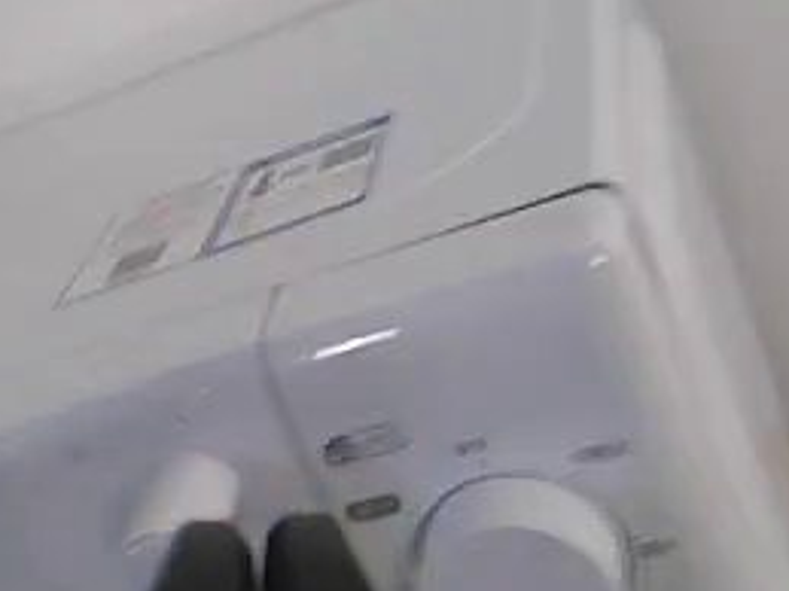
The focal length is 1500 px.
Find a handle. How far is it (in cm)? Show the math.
Location: (184, 491)
Edges: (126, 522), (235, 475)
Apparent size = √((235 - 126)² + (522 - 475)²) = 119 px
Real size ≈ 2.6 cm
Depth = focal length × real size / apparent size = 1500 × 2.6 / 119 = 32.8 cm
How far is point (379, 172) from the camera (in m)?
0.395
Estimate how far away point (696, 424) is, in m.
0.328
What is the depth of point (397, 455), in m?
0.331
